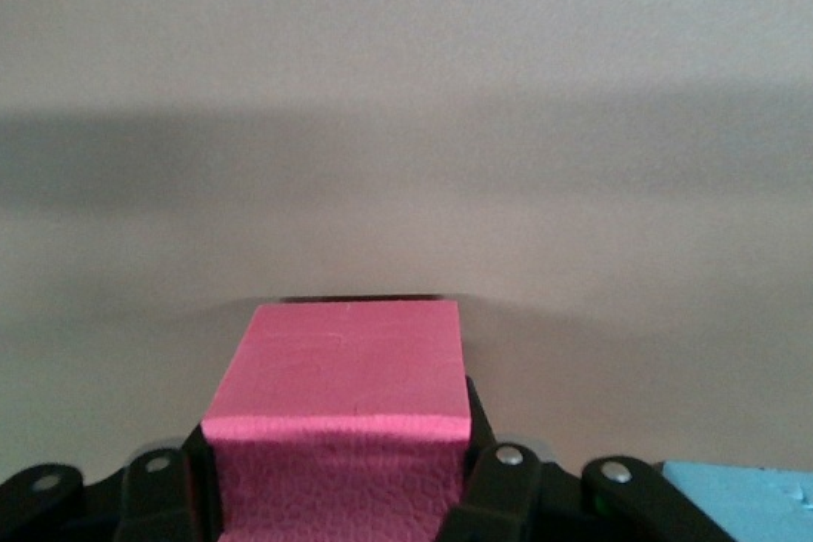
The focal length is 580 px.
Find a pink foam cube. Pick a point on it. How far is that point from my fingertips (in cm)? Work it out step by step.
Where the fingertips would meet: pixel (351, 400), depth ≈ 16.4 cm
Pink foam cube: pixel (336, 419), depth ≈ 11.6 cm
Ahead = object depth - fingertip depth = 11.6 - 16.4 = -4.8 cm
Right of the fingertips ≈ 0.0 cm
Down from the fingertips ≈ -1.3 cm
Straight-line distance = sqrt(ahead^2 + right^2 + down^2) = sqrt((-4.8)^2 + 0.0^2 + (-1.3)^2) = 5.0 cm
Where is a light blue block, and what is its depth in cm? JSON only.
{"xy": [764, 507], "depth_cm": 17.9}
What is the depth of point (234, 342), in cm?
19.3
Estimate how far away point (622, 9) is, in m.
0.155
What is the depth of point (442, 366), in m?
0.135
